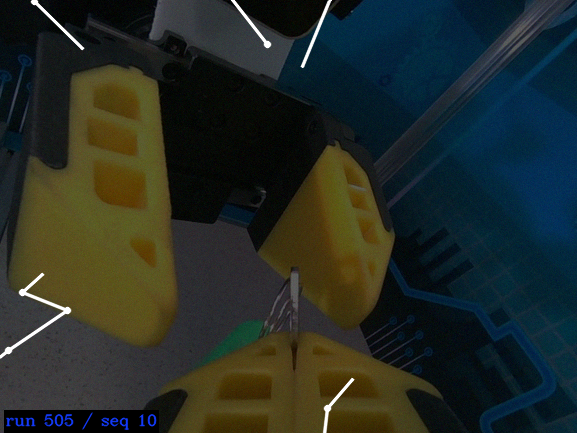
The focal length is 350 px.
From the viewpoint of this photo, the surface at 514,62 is 73.3 cm away.
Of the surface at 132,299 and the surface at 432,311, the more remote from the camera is the surface at 432,311.
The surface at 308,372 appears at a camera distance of 7.0 cm.
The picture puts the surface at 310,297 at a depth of 12.9 cm.
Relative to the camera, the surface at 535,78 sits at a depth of 69.2 cm.
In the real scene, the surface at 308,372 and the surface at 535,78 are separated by 84.8 cm, point to point.
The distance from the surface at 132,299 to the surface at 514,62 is 90.3 cm.
